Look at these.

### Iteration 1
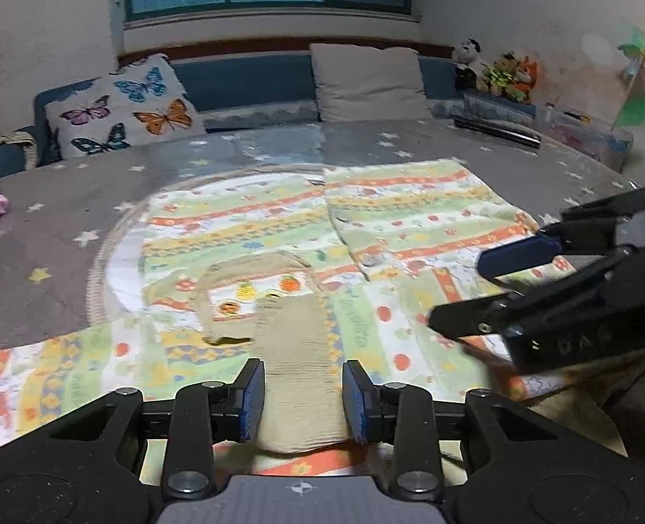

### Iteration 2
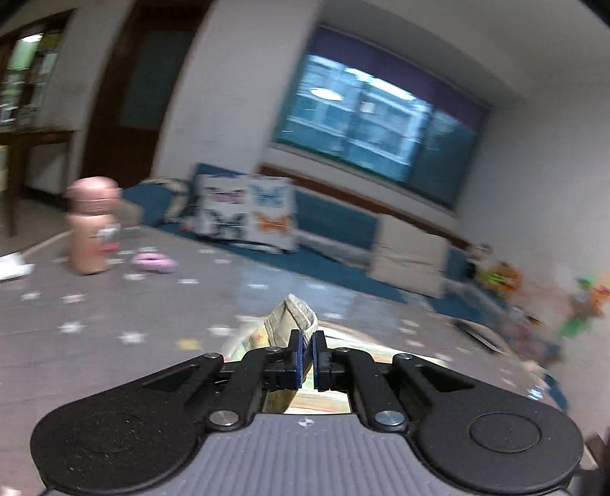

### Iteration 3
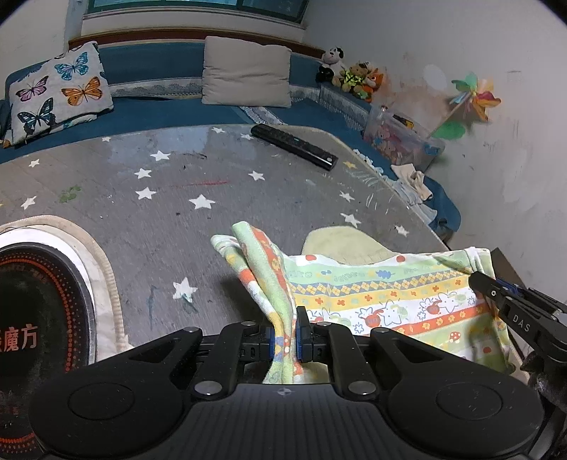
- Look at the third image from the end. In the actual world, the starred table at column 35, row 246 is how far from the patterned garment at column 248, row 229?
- 0.201 meters.
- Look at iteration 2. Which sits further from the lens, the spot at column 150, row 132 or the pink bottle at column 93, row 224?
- The spot at column 150, row 132.
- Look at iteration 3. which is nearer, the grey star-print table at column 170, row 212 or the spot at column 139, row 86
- The grey star-print table at column 170, row 212.
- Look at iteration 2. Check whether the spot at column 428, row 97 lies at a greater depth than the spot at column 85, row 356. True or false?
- True.
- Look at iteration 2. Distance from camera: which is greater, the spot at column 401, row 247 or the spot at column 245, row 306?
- The spot at column 401, row 247.
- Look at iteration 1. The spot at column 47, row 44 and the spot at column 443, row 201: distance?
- 2.025 meters.
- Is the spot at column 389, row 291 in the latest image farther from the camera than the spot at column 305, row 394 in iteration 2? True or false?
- False.
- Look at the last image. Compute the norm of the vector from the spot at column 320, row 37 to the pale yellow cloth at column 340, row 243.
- 2.461 meters.
